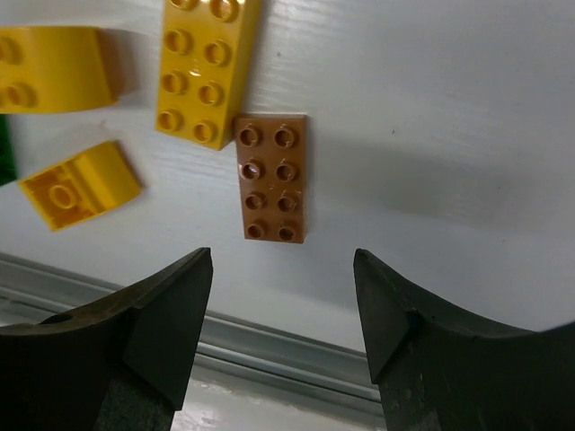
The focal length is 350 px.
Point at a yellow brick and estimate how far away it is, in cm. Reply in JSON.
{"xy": [205, 67], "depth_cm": 14.0}
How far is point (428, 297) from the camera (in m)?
0.093
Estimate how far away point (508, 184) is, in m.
0.156
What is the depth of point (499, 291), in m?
0.180
